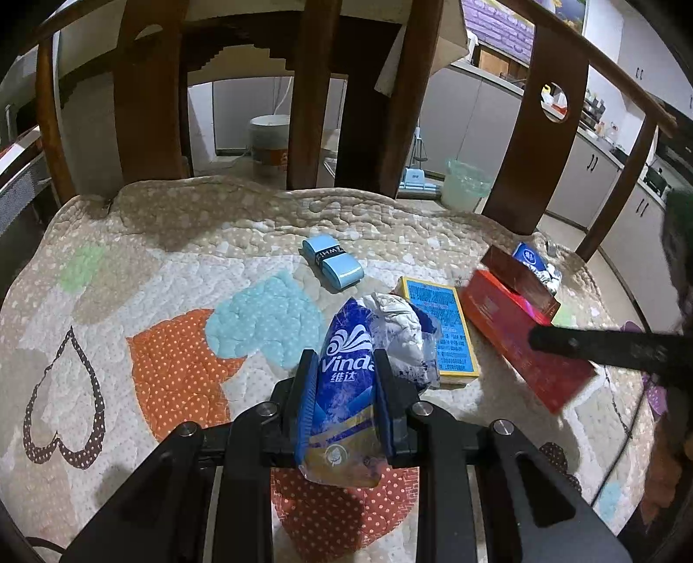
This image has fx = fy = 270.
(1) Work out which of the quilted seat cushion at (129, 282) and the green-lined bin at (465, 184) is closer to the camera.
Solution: Between the green-lined bin at (465, 184) and the quilted seat cushion at (129, 282), the nearer to the camera turns out to be the quilted seat cushion.
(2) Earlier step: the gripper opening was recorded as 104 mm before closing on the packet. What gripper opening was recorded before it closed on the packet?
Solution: The recorded gripper opening was 104 mm.
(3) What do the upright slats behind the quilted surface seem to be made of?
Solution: Dark brown wood
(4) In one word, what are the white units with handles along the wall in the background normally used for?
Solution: Storage
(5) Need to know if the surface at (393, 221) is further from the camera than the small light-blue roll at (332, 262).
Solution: Yes.
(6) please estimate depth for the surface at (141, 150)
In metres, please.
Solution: From where the picture was taken, the surface at (141, 150) is about 0.209 m away.
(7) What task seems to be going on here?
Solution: A gripper is picking up or moving a small packet among items on a quilted cover.
